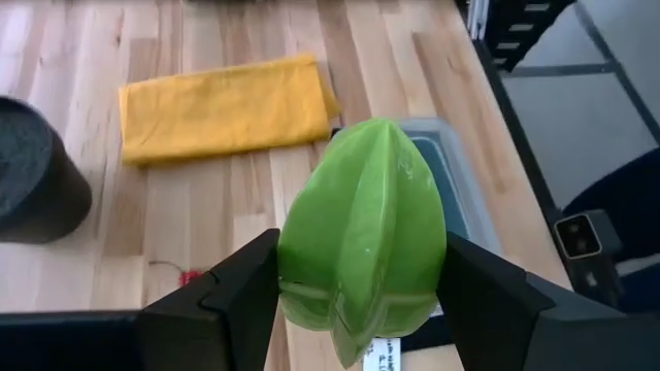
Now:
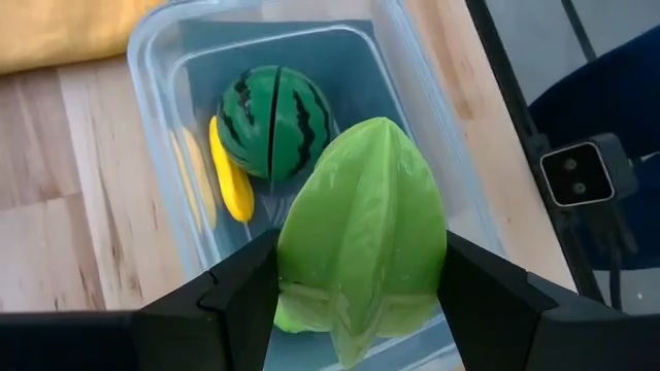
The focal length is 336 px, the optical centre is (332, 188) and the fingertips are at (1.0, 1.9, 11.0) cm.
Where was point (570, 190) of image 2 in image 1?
[575, 246]
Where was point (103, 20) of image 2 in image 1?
[294, 122]
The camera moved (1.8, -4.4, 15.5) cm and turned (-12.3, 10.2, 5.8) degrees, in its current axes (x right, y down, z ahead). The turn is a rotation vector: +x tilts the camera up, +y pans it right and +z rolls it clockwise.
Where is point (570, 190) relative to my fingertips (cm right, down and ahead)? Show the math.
Same point in image 1: (575, 246)
Lens distortion: small
Without the rotation = (575, 246) rotated by (12.3, -10.2, -5.8) degrees = (493, 152)
Shift in x = 493 - 570 = -77 px
Pixels from centre = 493 - 332 = 161 px
Depth = (focal length * move right - pixels from centre * move ahead) / shift = (336 * 1.8 - 161 * 15.5) / (-77) = (604.8 - 2495.5) / (-77) = -1890.7 / (-77) = 24.6 cm
Right of the camera ~ 17.7 cm
Down from the camera ~ 0.1 cm
Offset = (right, down, depth) - fingertips = (17.7, 0.1, 24.6) - (1.0, 1.9, 11.0) = (16.7, -1.8, 13.6) cm
Would the fingertips close on that exact spot? no
